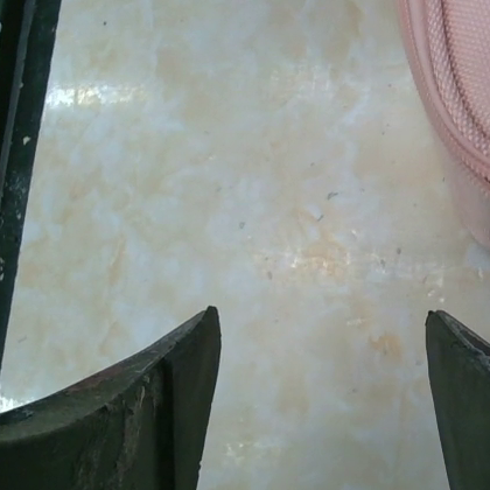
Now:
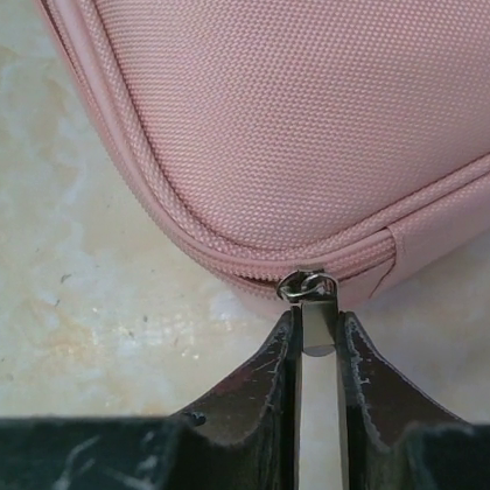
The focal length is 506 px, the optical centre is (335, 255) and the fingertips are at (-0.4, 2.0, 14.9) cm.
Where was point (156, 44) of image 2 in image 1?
out of view
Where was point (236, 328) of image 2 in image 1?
[487, 280]
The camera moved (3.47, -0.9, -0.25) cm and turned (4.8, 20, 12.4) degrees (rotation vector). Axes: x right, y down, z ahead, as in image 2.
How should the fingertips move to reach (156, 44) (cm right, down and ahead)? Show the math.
In image 1: out of view, so can't triangulate
Depth ≈ 13.1 cm
Right of the camera = (x - centre x) × depth / focal length = (156 - 335) × 13.1 / 506 = -4.6 cm
Down from the camera = (y - centre y) × depth / focal length = (44 - 255) × 13.1 / 506 = -5.5 cm
From the fingertips = (right, down, depth) - fingertips = (-4.6, -5.5, 13.1) - (-0.4, 2.0, 14.9) = (-4.2, -7.5, -1.8) cm
Between the fingers? no
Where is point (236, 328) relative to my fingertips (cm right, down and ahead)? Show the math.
In image 1: (487, 280)
Lens distortion: small
With the camera's turn undone = (487, 280) rotated by (-4.8, -20, -12.4) degrees = (314, 308)
Disparity in x = 314 - 236 = 78 px
Pixels from centre = 314 - 335 = -21 px
Depth = (focal length × move right - pixels from centre × move ahead) / disparity = (506 × 3.47 - (-21) × (-0.25)) / 78 = (1755.82 - 5.25) / 78 = 1750.57 / 78 = 22.4 cm
Right of the camera = (x - centre x) × depth / focal length = (236 - 335) × 22.4 / 506 = -4.4 cm
Down from the camera = (y - centre y) × depth / focal length = (328 - 255) × 22.4 / 506 = 3.2 cm
From the fingertips = (right, down, depth) - fingertips = (-4.4, 3.2, 22.4) - (-0.4, 2.0, 14.9) = (-4.0, 1.2, 7.5) cm
Between the fingers? no
